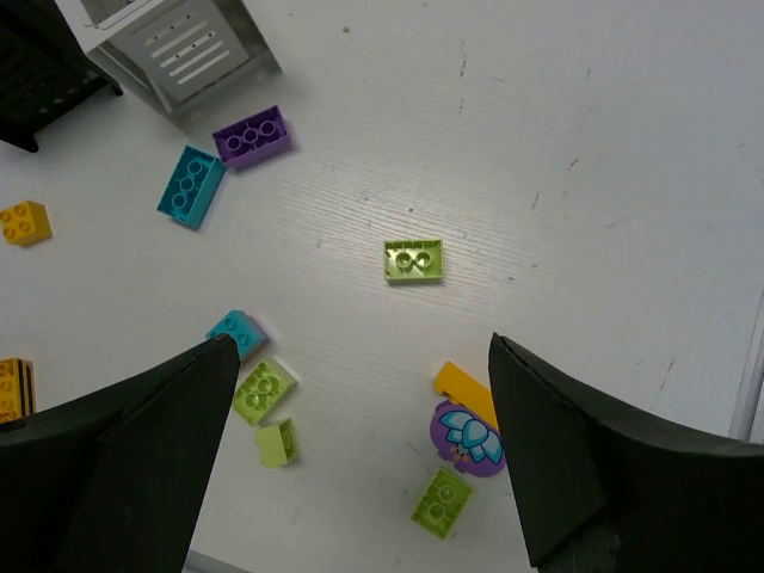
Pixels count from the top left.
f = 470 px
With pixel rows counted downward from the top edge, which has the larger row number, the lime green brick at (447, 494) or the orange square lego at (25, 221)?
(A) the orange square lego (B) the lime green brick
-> B
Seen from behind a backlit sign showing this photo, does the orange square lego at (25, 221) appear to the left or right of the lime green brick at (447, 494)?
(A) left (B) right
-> B
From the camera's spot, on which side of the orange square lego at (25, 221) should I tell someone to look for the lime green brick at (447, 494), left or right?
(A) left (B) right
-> B
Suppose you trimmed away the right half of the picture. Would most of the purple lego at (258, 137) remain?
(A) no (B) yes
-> B
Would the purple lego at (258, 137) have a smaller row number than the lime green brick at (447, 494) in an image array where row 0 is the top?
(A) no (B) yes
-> B
